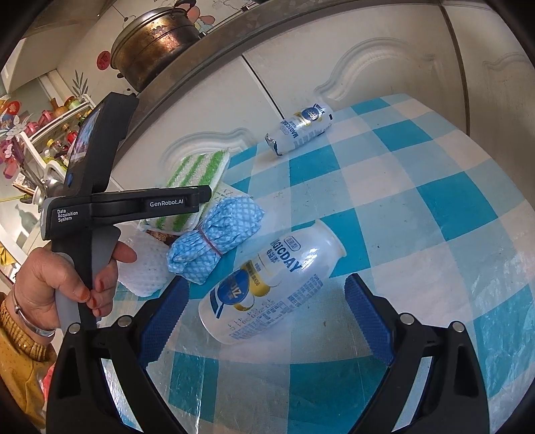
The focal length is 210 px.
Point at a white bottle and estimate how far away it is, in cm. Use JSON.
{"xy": [290, 268], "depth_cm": 10.6}
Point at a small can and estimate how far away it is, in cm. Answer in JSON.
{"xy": [296, 130], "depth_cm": 23.6}
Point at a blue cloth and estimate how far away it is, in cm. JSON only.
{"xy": [234, 219], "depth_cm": 17.6}
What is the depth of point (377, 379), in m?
0.073
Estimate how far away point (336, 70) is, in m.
0.252
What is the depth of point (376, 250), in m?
0.125
